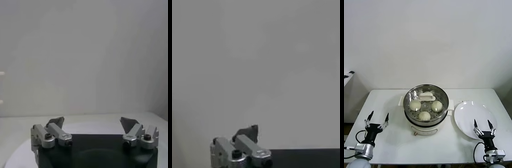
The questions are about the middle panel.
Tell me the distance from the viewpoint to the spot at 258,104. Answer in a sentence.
Relative to the camera, the spot at 258,104 sits at a depth of 61.7 cm.
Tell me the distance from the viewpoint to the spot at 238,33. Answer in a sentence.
Relative to the camera, the spot at 238,33 sits at a depth of 60.2 cm.
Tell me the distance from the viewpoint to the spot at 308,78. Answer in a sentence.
Relative to the camera, the spot at 308,78 sits at a depth of 59.1 cm.
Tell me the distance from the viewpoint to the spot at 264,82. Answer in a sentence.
Relative to the camera, the spot at 264,82 sits at a depth of 60.8 cm.
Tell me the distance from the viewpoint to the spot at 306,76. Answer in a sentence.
Relative to the camera, the spot at 306,76 sits at a depth of 59.1 cm.
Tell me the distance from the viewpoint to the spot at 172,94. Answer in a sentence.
Relative to the camera, the spot at 172,94 sits at a depth of 64.3 cm.
